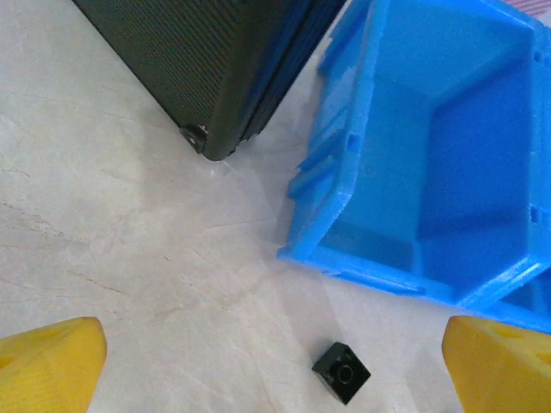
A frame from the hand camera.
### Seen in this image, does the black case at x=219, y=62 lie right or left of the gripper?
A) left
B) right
A)

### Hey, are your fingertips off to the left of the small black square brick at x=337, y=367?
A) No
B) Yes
B)

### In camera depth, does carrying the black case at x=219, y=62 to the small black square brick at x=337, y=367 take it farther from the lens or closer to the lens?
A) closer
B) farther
B)

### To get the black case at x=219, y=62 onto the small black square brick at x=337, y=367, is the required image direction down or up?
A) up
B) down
B)

